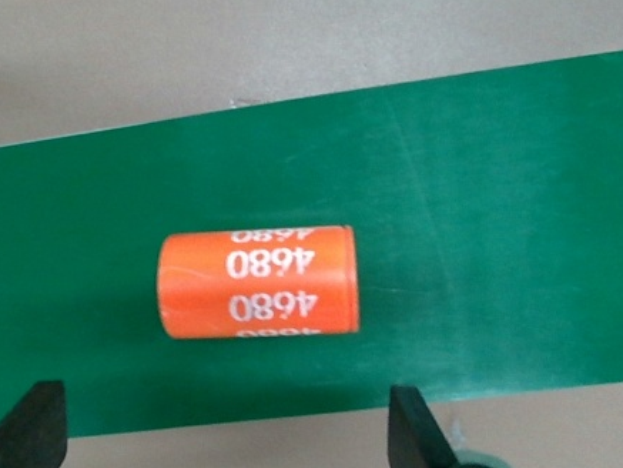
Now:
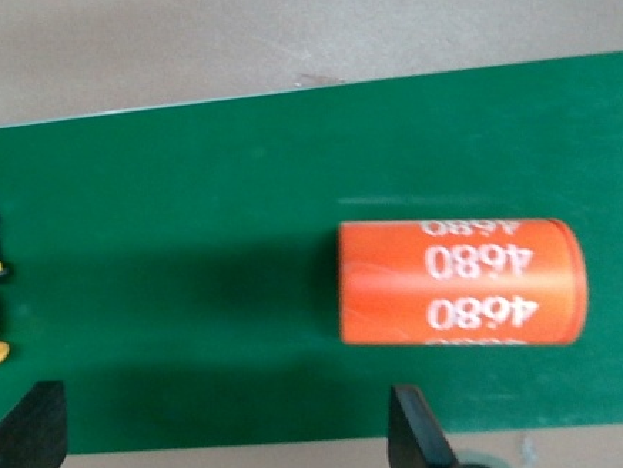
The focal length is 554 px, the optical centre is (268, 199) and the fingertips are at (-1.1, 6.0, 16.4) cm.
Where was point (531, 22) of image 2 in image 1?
[436, 46]
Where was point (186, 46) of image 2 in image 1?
[135, 78]
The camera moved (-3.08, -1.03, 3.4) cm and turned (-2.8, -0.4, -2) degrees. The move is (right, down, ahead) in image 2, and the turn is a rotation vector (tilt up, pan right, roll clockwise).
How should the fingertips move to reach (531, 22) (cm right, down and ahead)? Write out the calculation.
Match in image 1: (436, 46)
Lens distortion: small
Corrected for the turn = (436, 46) rotated by (2.8, 0.4, 2) degrees = (449, 22)
Parallax in x = 449 - 531 = -82 px
Pixels from centre = 449 - 268 = 181 px
Depth = (focal length * move right - pixels from centre * move ahead) / parallax = (554 * (-3.08) - 181 * 3.4) / (-82) = (-1706.32 - 615.4) / (-82) = -2321.72 / (-82) = 28.3 cm
Right of the camera = (x - centre x) * depth / focal length = (531 - 268) * 28.3 / 554 = 13.4 cm
Down from the camera = (y - centre y) * depth / focal length = (22 - 199) * 28.3 / 554 = -9.0 cm
From the fingertips = (right, down, depth) - fingertips = (13.4, -9.0, 28.3) - (-1.1, 6.0, 16.4) = (14.5, -15.0, 11.9) cm
Between the fingers? no
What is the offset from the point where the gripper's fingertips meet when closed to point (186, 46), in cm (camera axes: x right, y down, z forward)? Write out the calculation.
Match in image 1: (135, 78)
Lens distortion: small
Corrected for the turn = (135, 78) rotated by (2.8, 0.4, 2) degrees = (142, 45)
Parallax in x = 142 - 186 = -44 px
Pixels from centre = 142 - 268 = -126 px
Depth = (focal length * move right - pixels from centre * move ahead) / parallax = (554 * (-3.08) - (-126) * 3.4) / (-44) = (-1706.32 - (-428.4)) / (-44) = -1277.92 / (-44) = 29.0 cm
Right of the camera = (x - centre x) * depth / focal length = (186 - 268) * 29.0 / 554 = -4.3 cm
Down from the camera = (y - centre y) * depth / focal length = (46 - 199) * 29.0 / 554 = -8.0 cm
From the fingertips = (right, down, depth) - fingertips = (-4.3, -8.0, 29.0) - (-1.1, 6.0, 16.4) = (-3.2, -14.0, 12.6) cm
Between the fingers? no
